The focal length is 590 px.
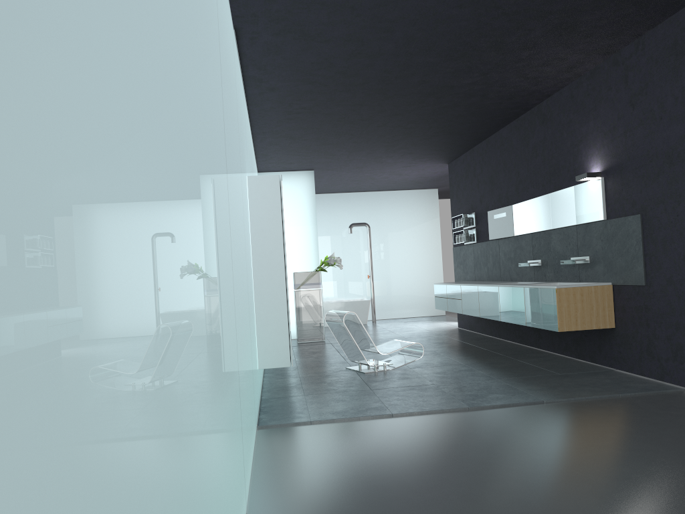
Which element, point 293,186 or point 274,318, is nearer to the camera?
point 274,318

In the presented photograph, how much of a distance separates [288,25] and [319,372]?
4762mm

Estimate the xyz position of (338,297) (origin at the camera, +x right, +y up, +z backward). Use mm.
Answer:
(-107, -801, -17247)

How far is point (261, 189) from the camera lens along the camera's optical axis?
6.81m

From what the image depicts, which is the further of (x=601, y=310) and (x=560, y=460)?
(x=601, y=310)

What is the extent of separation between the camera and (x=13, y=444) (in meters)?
0.56

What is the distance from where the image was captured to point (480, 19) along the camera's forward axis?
228 inches

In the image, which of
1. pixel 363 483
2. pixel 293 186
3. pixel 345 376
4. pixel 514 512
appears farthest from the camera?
pixel 293 186

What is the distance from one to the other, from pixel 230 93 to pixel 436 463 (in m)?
3.13

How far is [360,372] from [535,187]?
4.01 m

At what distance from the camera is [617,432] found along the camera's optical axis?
4781 millimetres

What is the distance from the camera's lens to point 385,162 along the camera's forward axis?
42.6ft

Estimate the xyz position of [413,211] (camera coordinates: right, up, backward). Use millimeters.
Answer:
(2107, 1718, -17541)

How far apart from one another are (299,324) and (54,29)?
1187 centimetres

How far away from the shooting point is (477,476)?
156 inches

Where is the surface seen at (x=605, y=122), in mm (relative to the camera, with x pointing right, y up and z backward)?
(3224, 1801, -7263)

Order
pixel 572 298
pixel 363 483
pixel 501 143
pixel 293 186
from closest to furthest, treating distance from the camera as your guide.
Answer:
pixel 363 483, pixel 572 298, pixel 501 143, pixel 293 186

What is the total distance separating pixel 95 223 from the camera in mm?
859

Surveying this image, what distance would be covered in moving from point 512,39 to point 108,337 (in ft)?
21.1

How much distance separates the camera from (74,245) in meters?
0.76

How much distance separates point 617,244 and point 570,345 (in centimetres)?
192

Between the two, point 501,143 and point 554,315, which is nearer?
point 554,315

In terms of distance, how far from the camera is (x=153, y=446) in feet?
3.77
